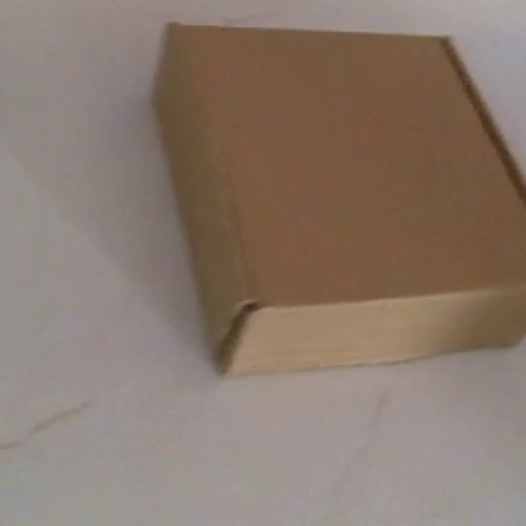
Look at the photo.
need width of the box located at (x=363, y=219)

15.8 centimetres

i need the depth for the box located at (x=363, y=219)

34.8 centimetres

